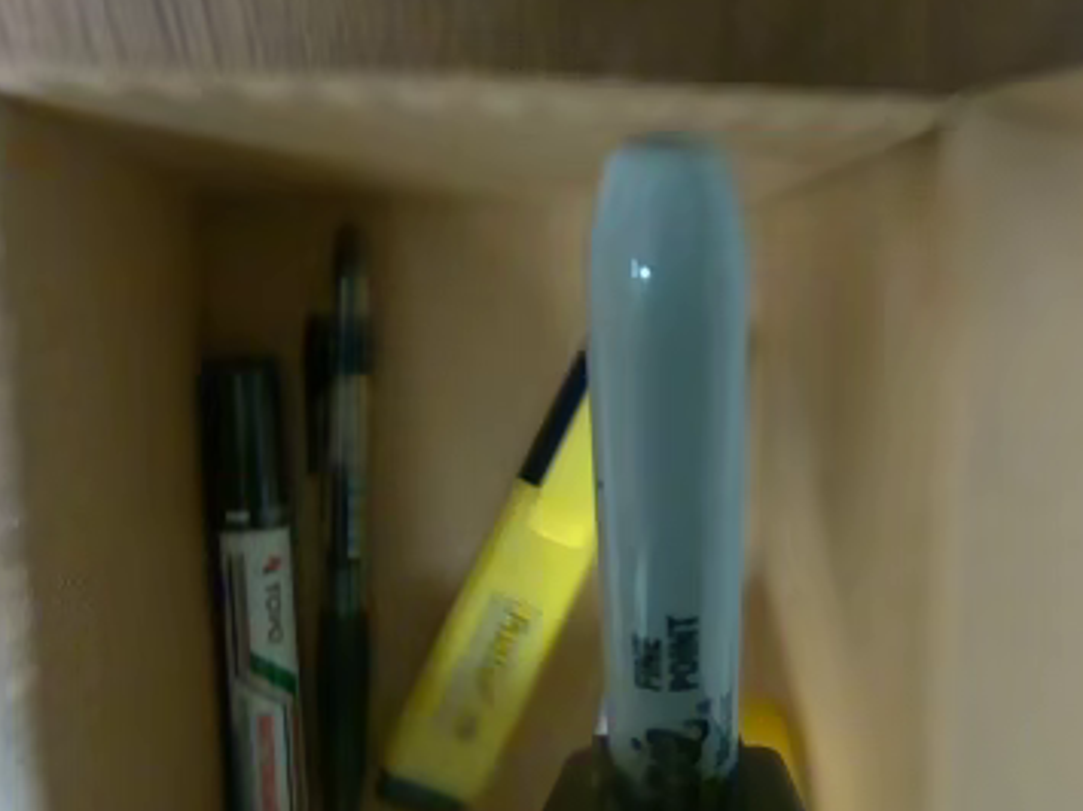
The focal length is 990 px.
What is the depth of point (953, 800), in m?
0.170
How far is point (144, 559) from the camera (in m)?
0.180
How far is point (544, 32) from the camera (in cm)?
23.1
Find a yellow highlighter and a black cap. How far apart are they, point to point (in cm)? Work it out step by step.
Yellow highlighter: at (538, 556), depth ~ 23.1 cm
Black cap: at (239, 379), depth ~ 21.6 cm
Difference in the image plane ~ 7.5 cm
Depth difference = 23.1 - 21.6 = 1.5 cm
Straight-line distance = sqrt(difference in the image plane**2 + depth difference**2) = sqrt(7.5**2 + 1.5**2) = 7.6 cm
